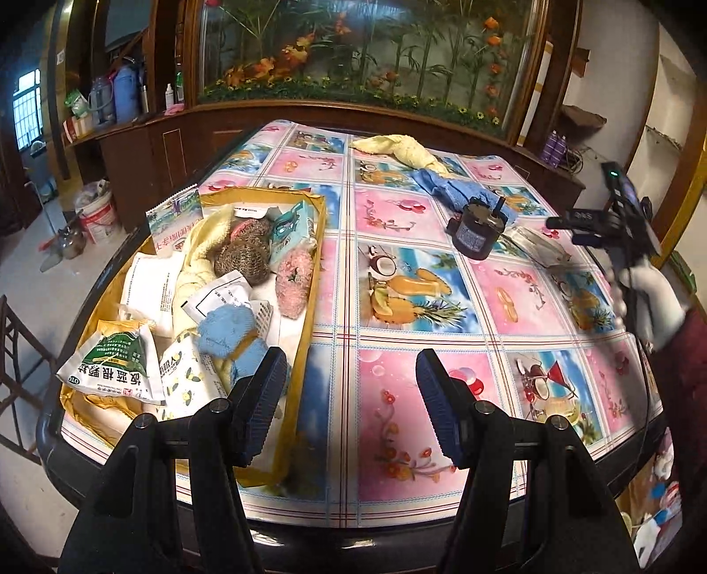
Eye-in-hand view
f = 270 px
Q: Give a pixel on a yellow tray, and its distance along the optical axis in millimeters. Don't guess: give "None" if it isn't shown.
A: column 314, row 283, 205 millimetres
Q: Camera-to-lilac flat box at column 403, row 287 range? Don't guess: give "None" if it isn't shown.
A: None
